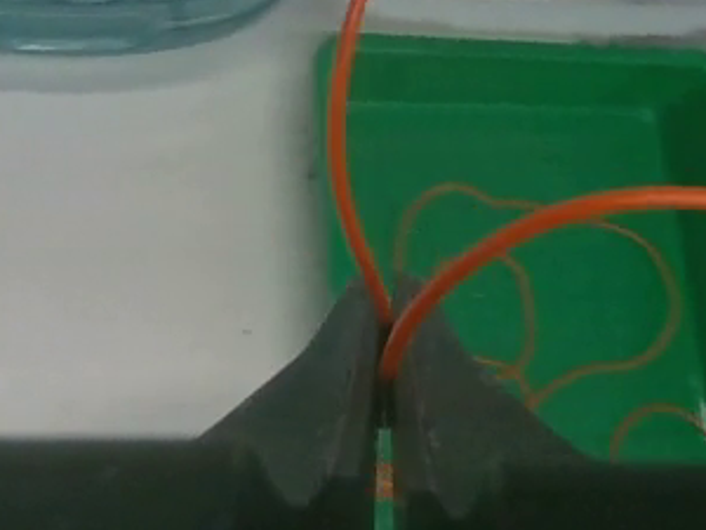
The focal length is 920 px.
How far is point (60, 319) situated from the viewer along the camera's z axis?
47.5 centimetres

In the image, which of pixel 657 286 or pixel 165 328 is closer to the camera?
pixel 165 328

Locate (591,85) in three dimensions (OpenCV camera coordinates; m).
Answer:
(0.145, -0.109, 0.545)

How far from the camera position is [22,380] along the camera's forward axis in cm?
46.5

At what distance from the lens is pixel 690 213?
0.552 m

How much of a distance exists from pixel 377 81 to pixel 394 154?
0.147ft

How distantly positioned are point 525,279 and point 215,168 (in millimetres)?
189

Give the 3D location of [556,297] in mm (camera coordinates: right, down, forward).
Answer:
(119, 18, 536)

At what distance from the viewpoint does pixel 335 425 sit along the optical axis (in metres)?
0.085

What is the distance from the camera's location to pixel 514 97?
1.799 feet

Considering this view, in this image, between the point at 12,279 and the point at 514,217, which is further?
the point at 514,217

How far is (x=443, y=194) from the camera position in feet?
1.748

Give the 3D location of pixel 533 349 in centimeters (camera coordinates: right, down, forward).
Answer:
(10.3, 4.7, 52.5)

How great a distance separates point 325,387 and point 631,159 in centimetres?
51.5

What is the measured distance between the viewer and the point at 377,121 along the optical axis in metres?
0.533

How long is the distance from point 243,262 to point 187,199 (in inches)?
1.83

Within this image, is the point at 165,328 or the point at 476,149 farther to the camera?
the point at 476,149

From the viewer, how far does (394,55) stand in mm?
484

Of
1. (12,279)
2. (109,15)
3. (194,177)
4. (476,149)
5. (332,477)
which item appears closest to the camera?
(332,477)

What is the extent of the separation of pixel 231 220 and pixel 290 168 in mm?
46

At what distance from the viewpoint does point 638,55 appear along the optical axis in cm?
52.0

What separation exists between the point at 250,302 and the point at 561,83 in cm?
22.3

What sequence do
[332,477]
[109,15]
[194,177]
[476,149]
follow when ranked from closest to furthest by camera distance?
[332,477]
[109,15]
[194,177]
[476,149]
